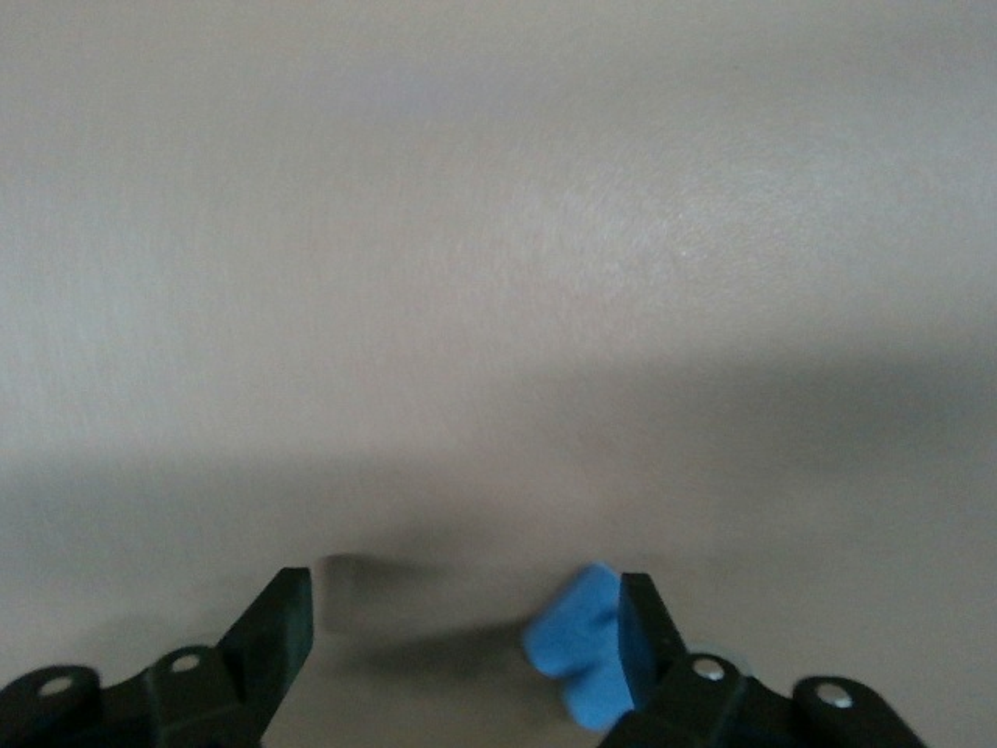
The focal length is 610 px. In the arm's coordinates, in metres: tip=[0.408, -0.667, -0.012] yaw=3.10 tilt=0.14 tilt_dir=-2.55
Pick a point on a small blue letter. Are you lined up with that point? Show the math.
Small blue letter: pixel (577, 645)
Spot straight below the gripper: (465, 609)
Offset right in the image ≈ 0.028 m
Offset up in the image ≈ -0.006 m
Image right, in the arm's axes = (cos(yaw), sin(yaw)) = (cos(3.10), sin(3.10)) = (-0.999, 0.042)
Image up, in the arm's axes = (-sin(yaw), cos(yaw)) = (-0.042, -0.999)
Move = offset right · image right + offset up · image up = 0.028 · (-0.999, 0.042) + (-0.006) · (-0.042, -0.999) = (-0.028, 0.007) m
Target = tip + move = (0.408, -0.667) + (-0.028, 0.007) = (0.380, -0.660) m
Distance to move = √((-0.028)² + 0.007²) = 0.029 m
Lined up (within 0.02 m)? 0.029 ≥ 0.02, so no
